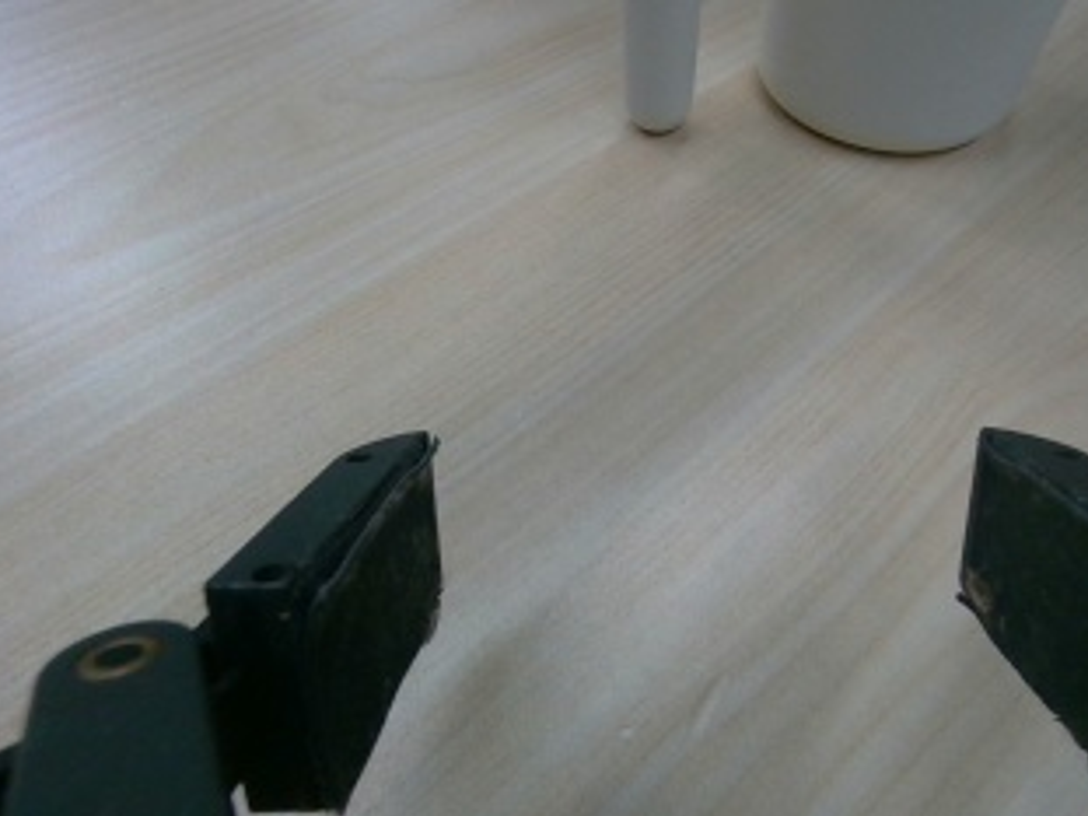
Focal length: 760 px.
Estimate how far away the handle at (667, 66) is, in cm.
18.1
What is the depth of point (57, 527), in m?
0.132
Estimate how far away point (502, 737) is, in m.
0.115
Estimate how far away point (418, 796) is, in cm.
11.0
